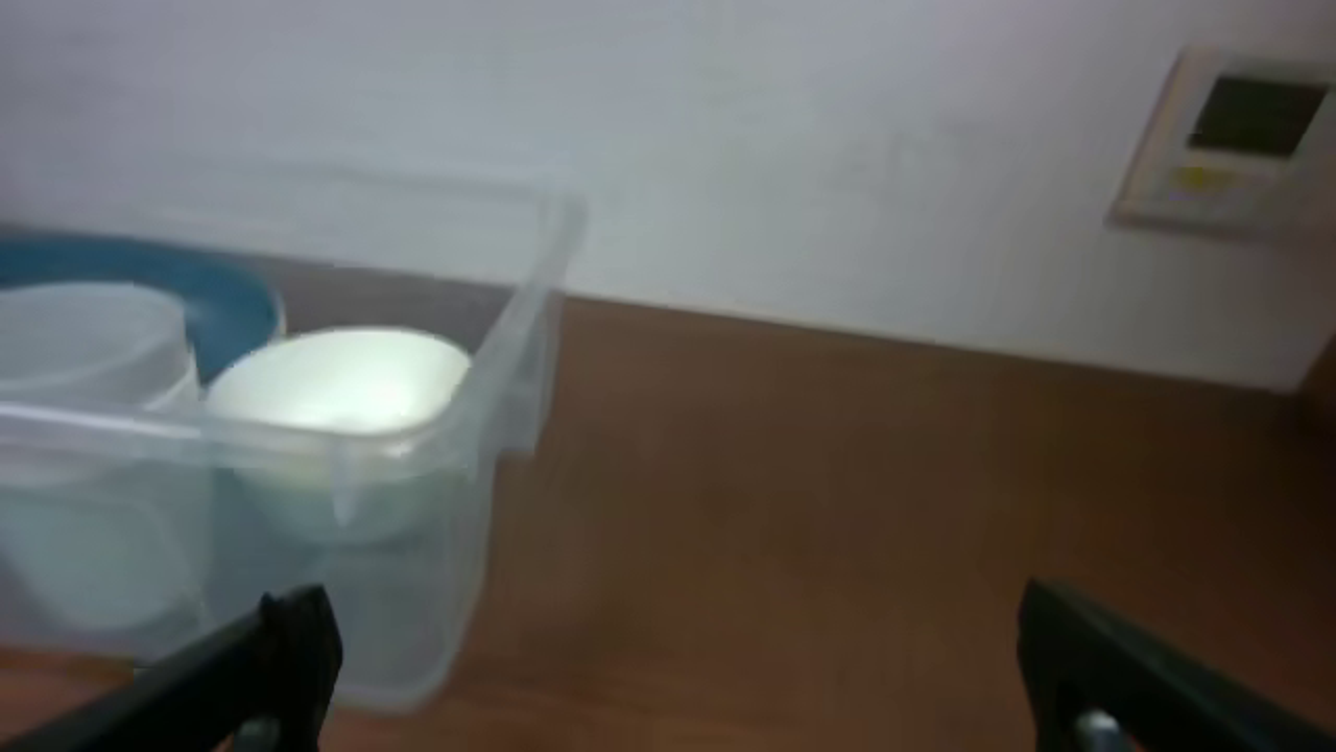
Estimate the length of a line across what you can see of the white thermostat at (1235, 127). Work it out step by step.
Actual size ≈ 13.1 cm
Endpoints: (1223, 231), (1244, 57)
Size in the image = √((1244 - 1223)² + (231 - 57)²) = 175 px
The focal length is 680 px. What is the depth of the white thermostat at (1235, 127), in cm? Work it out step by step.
Depth = focal length · actual size / size in the image = 680 · 13.1 / 175 = 50.9 cm
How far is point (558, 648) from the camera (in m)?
0.292
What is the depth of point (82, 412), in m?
0.196
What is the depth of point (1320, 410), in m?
0.588
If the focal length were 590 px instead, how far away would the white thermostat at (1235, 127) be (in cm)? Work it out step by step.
Depth = focal length · actual size / size in the image = 590 · 13.1 / 175 = 44.2 cm
